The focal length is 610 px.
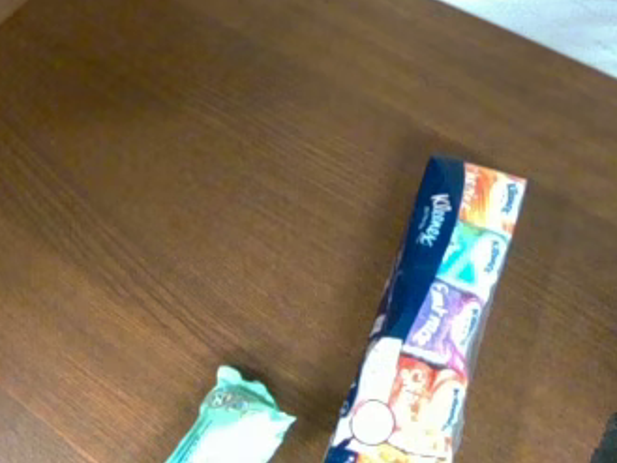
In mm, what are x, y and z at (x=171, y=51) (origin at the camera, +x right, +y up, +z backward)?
(-133, 175, -590)

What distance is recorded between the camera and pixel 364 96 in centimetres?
56.1

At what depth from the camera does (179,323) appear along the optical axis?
1.501ft

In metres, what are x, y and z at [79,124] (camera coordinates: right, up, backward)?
(-0.208, 0.097, -0.549)

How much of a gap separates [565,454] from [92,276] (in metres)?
0.369

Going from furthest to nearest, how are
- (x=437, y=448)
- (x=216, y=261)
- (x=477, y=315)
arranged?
(x=216, y=261) > (x=477, y=315) > (x=437, y=448)

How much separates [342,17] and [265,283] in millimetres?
295

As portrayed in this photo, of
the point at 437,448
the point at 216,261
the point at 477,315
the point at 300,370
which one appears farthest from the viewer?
the point at 216,261

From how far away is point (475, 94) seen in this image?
561 mm

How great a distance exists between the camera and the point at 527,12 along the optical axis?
574 mm

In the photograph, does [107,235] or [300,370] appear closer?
[300,370]

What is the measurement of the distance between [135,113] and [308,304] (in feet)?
0.800

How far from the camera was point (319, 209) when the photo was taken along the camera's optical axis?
0.504 m

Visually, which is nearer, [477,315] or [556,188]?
[477,315]

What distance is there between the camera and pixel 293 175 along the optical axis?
0.520 m

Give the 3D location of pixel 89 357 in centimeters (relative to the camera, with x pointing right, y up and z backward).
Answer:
(-16.2, -9.3, -44.6)

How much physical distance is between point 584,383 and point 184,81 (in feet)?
1.388

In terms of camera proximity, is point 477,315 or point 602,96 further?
point 602,96

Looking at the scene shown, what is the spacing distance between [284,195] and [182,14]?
241 millimetres

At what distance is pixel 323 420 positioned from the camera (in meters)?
0.424

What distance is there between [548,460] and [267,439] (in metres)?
0.191

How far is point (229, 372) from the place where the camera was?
432 millimetres

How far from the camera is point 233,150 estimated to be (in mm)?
533
